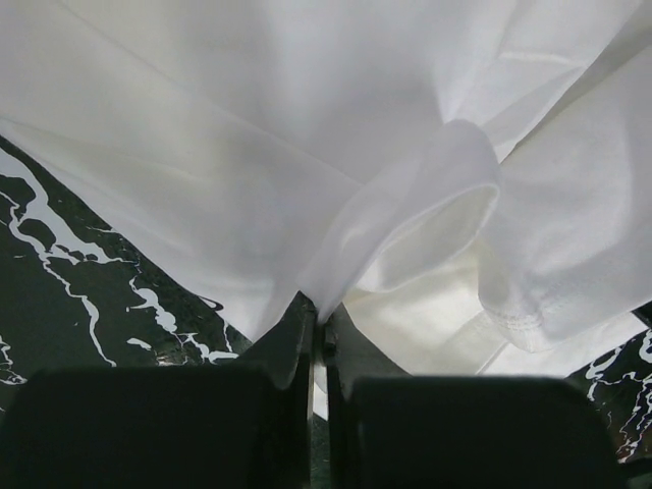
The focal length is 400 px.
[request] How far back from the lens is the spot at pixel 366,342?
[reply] Depth: 3.7 inches.
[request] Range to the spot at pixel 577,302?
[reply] That's 5.4 inches.
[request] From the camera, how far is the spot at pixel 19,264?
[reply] Depth: 6.1 inches.
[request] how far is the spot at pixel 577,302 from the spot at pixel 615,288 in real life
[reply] Somewhere around 0.6 inches.
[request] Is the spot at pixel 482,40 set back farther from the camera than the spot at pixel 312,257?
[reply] no
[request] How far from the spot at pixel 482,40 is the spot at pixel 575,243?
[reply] Approximately 3.0 inches.
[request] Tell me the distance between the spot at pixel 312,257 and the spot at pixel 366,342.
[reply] 2.8 inches
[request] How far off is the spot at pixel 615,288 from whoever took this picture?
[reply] The camera is 5.4 inches from the spot at pixel 615,288.
